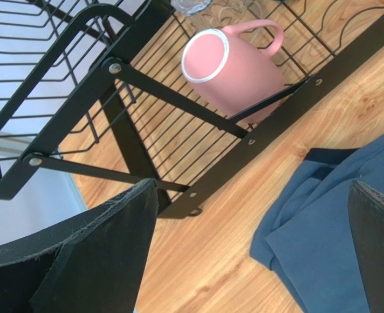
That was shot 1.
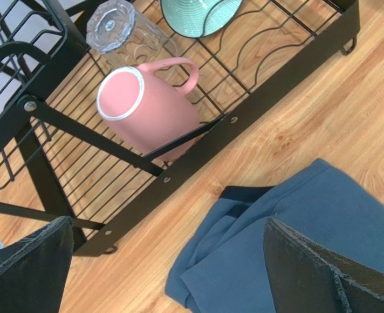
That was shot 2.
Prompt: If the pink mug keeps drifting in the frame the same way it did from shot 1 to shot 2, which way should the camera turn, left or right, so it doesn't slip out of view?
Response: left

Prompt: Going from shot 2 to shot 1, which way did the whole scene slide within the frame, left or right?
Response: right

